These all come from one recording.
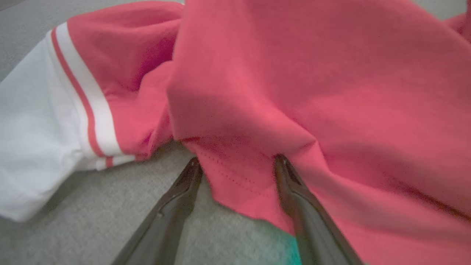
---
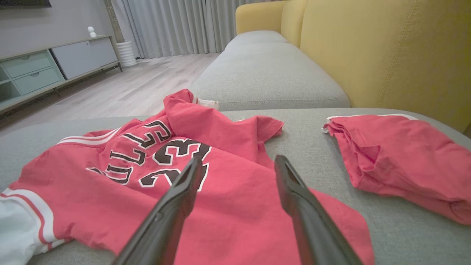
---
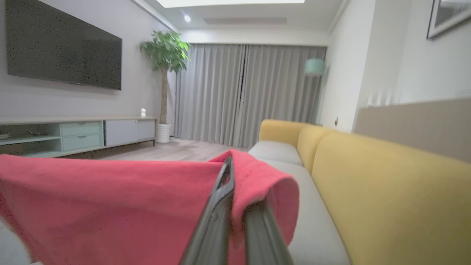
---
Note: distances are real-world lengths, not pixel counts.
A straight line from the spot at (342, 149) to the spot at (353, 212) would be 39 cm long.
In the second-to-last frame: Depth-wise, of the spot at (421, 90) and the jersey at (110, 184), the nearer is the jersey at (110, 184).
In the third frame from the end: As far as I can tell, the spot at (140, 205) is 9 cm from the camera.
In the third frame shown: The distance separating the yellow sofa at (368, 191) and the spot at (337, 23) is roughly 302 cm.
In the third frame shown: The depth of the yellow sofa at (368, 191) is 58 cm.
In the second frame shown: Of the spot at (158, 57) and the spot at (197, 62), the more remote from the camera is the spot at (158, 57).
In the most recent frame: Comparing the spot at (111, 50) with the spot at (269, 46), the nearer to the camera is the spot at (111, 50).
